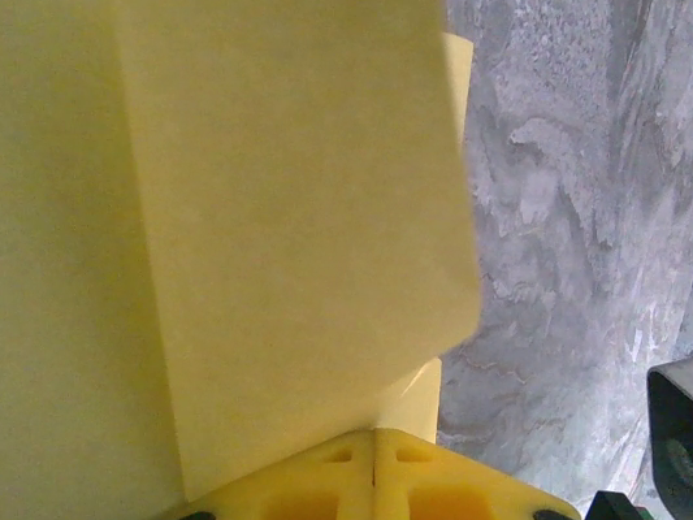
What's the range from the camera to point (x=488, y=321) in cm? Roughly 12.8 centimetres from the viewpoint.
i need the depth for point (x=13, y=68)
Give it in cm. It's about 4.3 centimetres away.
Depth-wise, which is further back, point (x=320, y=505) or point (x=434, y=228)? Point (x=434, y=228), I'd say.
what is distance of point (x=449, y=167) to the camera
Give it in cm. The depth is 9.1 centimetres.
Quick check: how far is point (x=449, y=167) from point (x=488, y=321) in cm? About 5.3 centimetres apart.
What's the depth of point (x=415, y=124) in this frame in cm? 8.1 centimetres from the camera.
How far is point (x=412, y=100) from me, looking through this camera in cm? About 8.0 centimetres from the camera.
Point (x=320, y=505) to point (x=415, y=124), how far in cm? Just about 5.9 centimetres.
